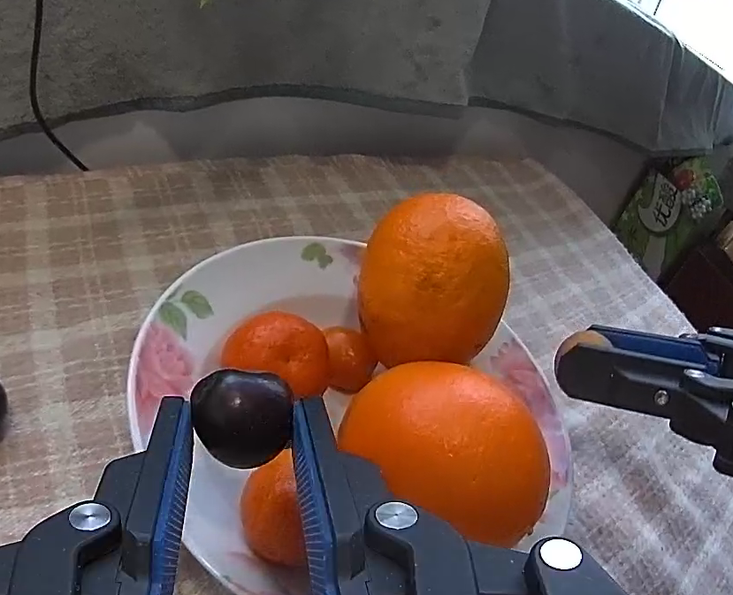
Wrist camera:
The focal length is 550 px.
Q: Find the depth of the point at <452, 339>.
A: 193 millimetres.
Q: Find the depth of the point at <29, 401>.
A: 175 millimetres.
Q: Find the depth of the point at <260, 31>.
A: 307 millimetres.
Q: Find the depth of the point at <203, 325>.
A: 205 millimetres.
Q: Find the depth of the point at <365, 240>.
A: 325 millimetres.
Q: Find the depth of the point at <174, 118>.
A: 323 millimetres.
